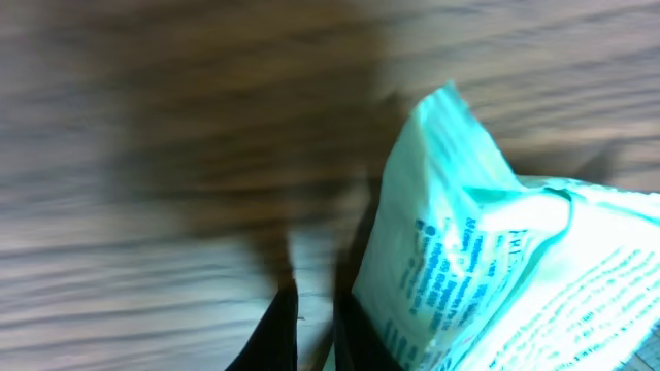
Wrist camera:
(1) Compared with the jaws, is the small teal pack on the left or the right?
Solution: Right.
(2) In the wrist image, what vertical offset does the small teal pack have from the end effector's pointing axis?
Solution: 28 millimeters up.
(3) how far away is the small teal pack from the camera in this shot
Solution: 67 millimeters.
